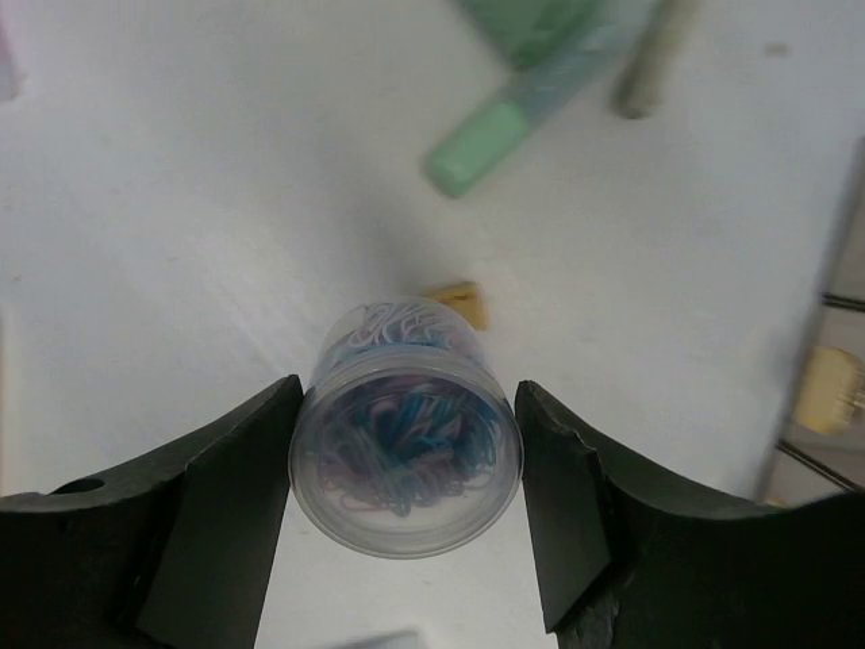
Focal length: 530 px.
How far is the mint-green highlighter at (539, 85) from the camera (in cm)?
23.7
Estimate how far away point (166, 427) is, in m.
0.26
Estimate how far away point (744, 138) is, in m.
0.25
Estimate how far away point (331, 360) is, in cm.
14.9
